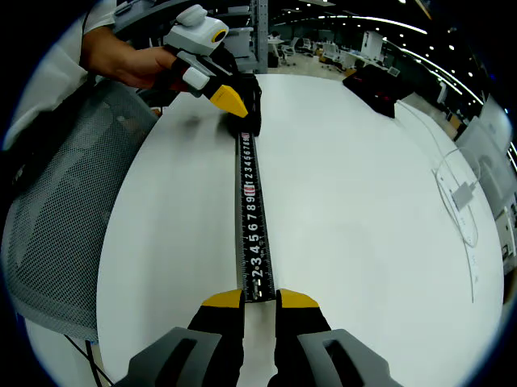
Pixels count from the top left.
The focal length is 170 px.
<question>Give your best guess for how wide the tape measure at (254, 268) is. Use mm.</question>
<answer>Around 25 mm, I'd say.</answer>
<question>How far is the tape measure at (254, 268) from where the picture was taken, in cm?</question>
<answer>It's roughly 12 cm from the lens.</answer>
